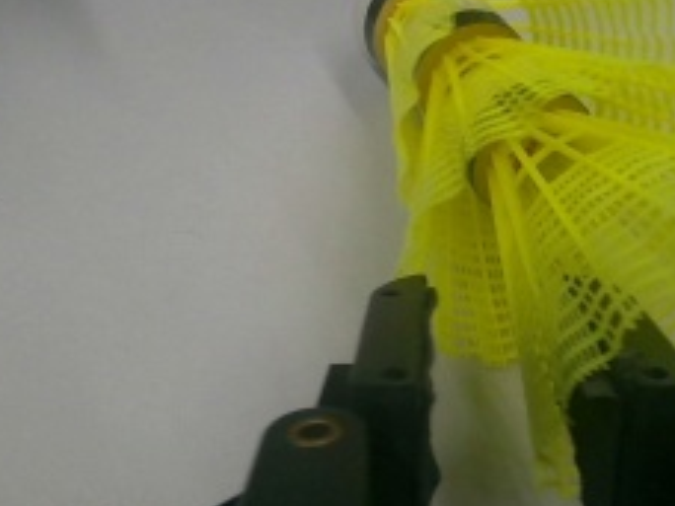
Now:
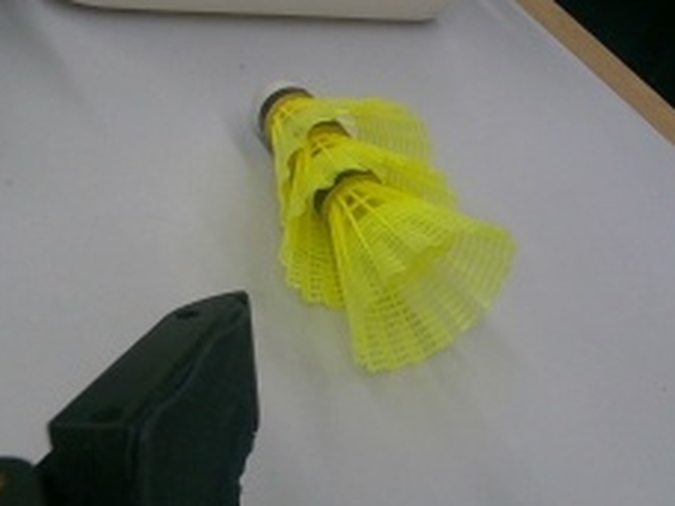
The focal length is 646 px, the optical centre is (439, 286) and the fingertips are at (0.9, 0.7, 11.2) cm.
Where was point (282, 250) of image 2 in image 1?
[410, 255]
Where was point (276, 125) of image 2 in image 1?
[391, 37]
